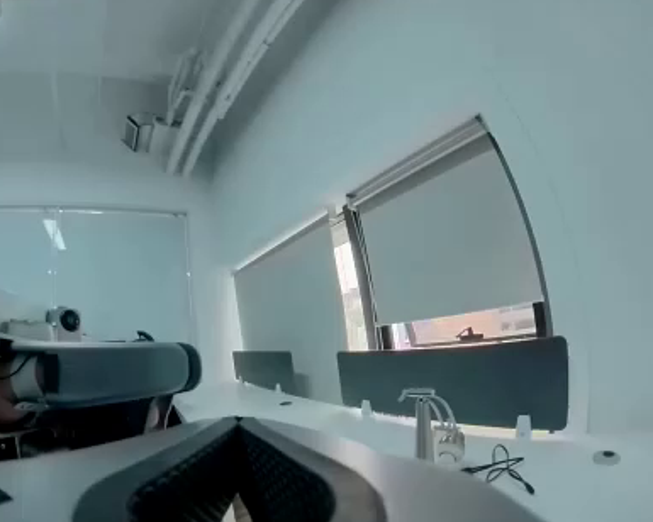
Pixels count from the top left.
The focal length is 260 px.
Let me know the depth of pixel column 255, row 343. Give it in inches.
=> Roughly 76.2 in from the viewpoint.
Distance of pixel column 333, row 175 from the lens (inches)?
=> 49.9 in, roughly.
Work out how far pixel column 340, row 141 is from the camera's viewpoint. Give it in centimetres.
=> I'd estimate 124.0 cm.
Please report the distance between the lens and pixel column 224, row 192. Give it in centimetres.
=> 217.0 cm.
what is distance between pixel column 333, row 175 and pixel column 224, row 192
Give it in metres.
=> About 1.314 m apart.
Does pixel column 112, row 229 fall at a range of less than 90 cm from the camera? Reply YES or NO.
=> NO
